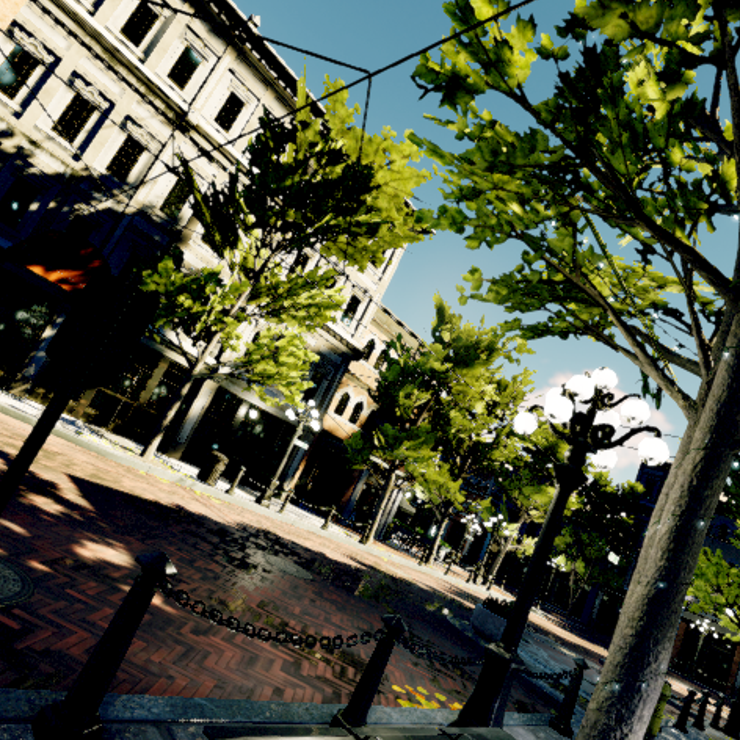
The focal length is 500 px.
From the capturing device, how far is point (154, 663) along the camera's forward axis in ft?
11.7

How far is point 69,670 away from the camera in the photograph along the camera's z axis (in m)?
3.05

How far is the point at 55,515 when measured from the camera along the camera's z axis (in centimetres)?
589

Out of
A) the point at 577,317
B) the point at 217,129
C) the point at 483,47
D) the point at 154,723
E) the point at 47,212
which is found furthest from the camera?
the point at 217,129

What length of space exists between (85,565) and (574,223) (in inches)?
246

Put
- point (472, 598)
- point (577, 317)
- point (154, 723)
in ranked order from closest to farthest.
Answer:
1. point (154, 723)
2. point (577, 317)
3. point (472, 598)

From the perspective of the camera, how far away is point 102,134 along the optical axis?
1515 centimetres

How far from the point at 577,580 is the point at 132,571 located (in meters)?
39.8

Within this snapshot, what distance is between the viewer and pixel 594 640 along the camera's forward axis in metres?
26.9

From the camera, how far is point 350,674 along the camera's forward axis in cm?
514

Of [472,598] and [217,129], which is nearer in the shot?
[217,129]

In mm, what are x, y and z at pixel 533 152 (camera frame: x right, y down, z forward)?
(1586, -2097, 4914)

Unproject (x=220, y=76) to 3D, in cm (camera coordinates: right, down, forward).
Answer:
(-510, -998, 1730)

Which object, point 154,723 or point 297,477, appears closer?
point 154,723

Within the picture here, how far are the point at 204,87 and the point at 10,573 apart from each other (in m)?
17.3

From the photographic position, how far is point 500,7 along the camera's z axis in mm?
4214

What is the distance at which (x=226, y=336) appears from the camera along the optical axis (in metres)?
16.3

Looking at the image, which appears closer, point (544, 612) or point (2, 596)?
point (2, 596)

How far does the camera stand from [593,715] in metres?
4.32

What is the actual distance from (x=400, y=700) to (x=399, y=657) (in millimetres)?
1583

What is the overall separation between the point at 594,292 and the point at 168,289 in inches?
394

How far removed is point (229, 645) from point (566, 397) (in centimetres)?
378

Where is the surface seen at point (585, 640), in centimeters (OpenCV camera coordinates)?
(1044, 1313, 2405)
